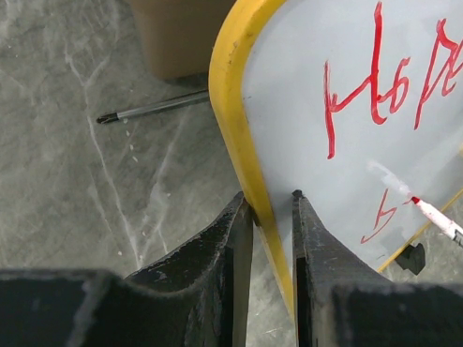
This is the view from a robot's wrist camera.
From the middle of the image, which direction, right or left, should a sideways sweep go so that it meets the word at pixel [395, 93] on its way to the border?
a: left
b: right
b: right
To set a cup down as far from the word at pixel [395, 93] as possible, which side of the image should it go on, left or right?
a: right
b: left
b: left
